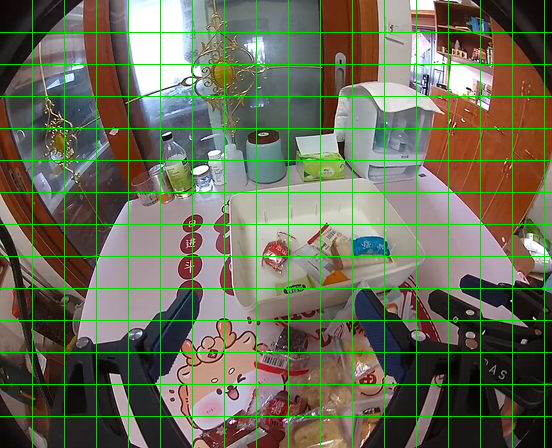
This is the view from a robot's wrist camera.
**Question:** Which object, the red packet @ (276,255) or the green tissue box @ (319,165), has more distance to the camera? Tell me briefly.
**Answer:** Probably the green tissue box.

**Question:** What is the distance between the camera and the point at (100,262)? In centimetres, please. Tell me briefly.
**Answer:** It's roughly 42.8cm from the lens.

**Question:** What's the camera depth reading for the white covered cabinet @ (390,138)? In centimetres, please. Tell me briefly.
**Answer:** I'd say 47.9cm.

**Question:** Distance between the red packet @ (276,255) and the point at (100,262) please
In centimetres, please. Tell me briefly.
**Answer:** Best guess: 47.9cm.

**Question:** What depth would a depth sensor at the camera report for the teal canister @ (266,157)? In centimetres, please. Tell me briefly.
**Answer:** I'd say 54.0cm.

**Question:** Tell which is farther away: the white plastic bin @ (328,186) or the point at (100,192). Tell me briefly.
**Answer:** The point at (100,192) is the more distant one.

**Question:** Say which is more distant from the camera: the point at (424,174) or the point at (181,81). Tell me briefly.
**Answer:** The point at (424,174) lies farther out.

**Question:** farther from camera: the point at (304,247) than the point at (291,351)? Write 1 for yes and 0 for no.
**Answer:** 1

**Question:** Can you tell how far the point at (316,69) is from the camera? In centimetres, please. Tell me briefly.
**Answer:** The point at (316,69) sits about 48.4cm away.

